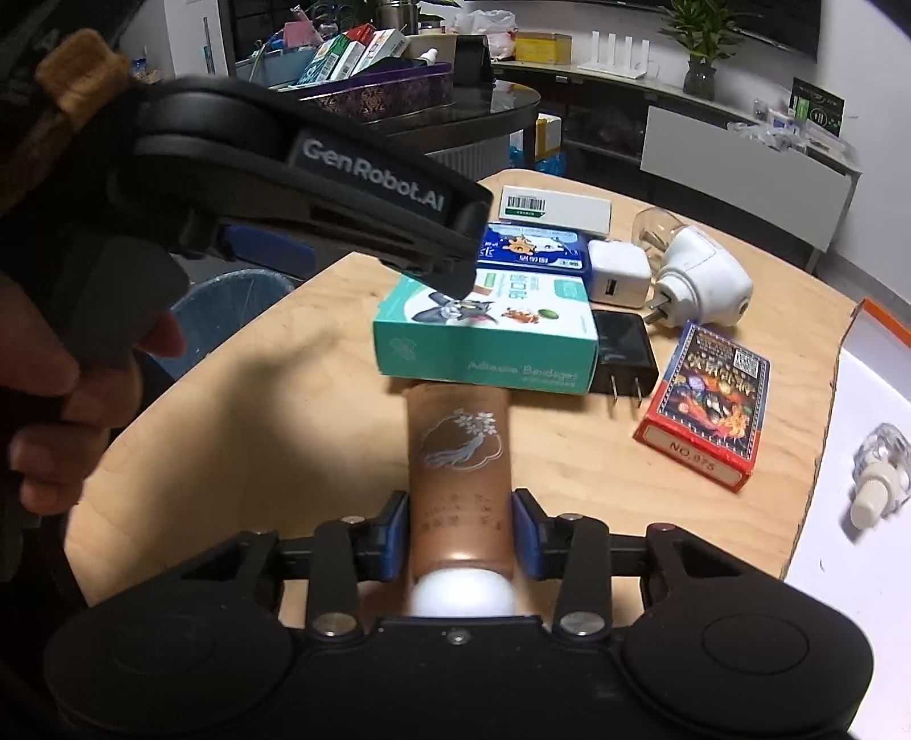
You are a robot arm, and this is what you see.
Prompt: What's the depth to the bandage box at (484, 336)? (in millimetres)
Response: 179 mm.

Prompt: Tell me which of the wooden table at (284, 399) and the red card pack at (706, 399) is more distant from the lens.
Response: The wooden table.

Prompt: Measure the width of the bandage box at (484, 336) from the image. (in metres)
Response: 0.099 m.

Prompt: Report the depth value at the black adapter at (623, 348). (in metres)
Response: 0.199 m.

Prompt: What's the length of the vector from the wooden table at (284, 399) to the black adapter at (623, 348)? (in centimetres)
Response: 17.6 cm.

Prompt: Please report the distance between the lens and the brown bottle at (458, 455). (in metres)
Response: 0.153 m.

